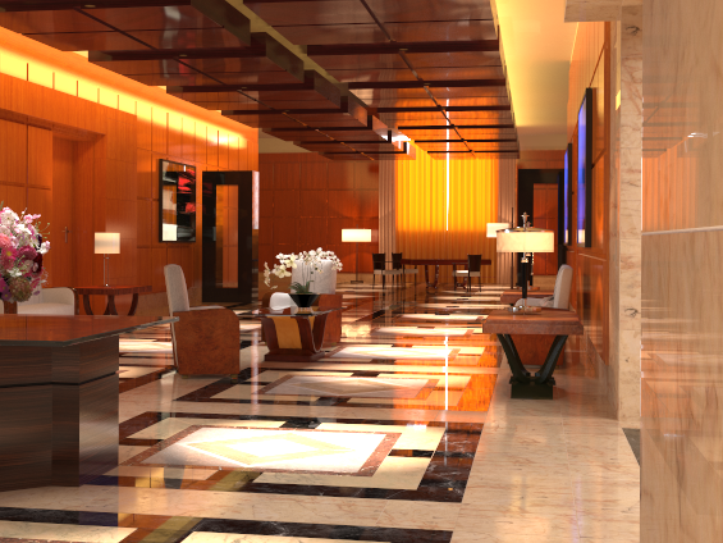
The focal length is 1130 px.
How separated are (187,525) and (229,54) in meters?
9.06

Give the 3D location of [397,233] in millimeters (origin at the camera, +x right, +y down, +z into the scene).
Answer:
(1015, -1083, 32435)

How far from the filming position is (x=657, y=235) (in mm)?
1775

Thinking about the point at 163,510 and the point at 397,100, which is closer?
the point at 163,510

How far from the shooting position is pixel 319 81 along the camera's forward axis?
52.9 feet

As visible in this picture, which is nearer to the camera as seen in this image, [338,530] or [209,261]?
[338,530]

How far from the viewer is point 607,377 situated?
345 inches

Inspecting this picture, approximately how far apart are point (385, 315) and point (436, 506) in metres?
12.9

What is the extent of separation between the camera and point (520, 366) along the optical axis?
9217 mm

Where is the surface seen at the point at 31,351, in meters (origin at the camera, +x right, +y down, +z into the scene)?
(-1.56, 0.38, 5.31)

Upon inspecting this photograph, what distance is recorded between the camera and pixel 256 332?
47.7 ft

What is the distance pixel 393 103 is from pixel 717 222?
1625cm

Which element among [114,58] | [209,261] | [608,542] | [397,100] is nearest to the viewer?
[608,542]

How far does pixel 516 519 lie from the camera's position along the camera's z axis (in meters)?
4.87

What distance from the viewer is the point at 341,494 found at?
5290 mm

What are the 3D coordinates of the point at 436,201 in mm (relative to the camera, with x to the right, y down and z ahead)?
(2134, -1984, 32244)

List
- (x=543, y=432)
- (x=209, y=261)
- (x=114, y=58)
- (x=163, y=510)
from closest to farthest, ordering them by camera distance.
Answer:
(x=163, y=510), (x=543, y=432), (x=114, y=58), (x=209, y=261)

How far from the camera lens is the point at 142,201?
1866 centimetres

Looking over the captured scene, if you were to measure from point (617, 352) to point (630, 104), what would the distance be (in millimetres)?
1654

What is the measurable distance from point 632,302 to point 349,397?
2.26 meters

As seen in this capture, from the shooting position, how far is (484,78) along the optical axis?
14.7 metres

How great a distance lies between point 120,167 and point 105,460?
12056 mm

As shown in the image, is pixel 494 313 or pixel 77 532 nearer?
pixel 77 532
